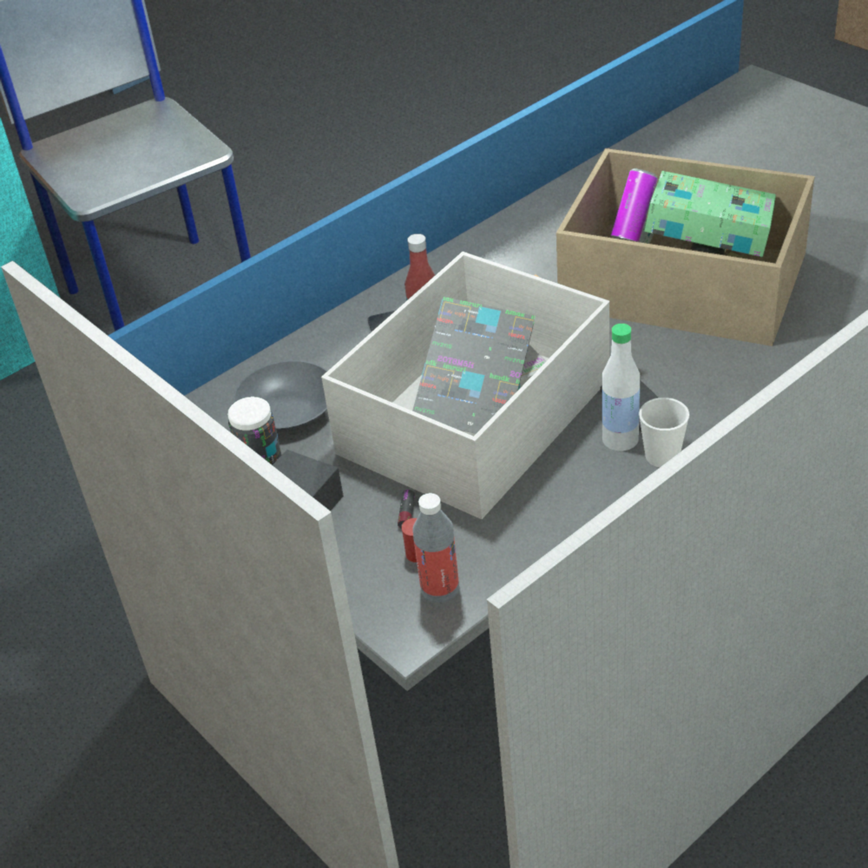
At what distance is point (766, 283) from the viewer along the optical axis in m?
2.345

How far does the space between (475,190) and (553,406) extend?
732 mm

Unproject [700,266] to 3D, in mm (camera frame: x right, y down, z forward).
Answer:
(464, -292, 2374)

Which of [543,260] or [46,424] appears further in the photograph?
[46,424]

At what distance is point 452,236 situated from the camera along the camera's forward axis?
2.827 m

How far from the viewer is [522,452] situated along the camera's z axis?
86.93 inches

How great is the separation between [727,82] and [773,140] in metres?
0.272

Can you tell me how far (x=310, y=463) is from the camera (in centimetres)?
220.4

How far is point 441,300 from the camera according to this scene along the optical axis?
7.918 ft

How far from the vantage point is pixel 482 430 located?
6.800 feet

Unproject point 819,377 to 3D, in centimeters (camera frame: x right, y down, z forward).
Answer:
(53.0, -7.8, 187.4)

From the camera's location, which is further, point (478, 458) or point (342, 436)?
point (342, 436)

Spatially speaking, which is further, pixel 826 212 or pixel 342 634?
pixel 826 212

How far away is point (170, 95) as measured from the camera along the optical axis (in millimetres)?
4672

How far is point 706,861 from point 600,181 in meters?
1.264

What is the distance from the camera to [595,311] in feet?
7.577

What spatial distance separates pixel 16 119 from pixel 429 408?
5.855 feet
